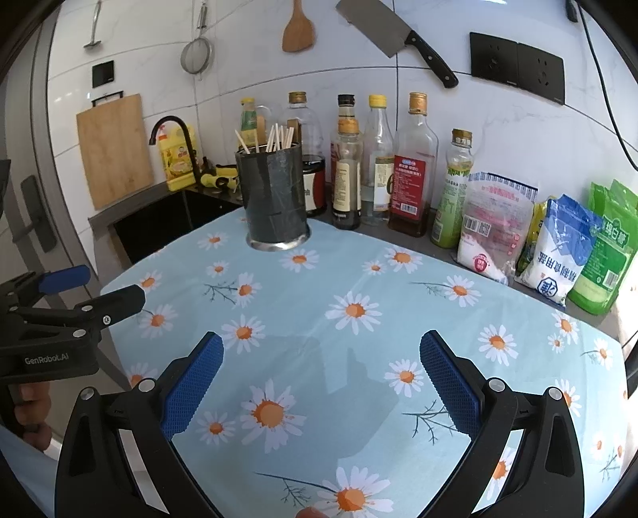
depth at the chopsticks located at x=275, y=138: 388 mm.
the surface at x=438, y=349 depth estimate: 90 mm.
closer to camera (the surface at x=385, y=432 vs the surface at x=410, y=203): The surface at x=385, y=432.
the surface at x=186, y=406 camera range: 69 mm.
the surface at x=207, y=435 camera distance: 164 mm.
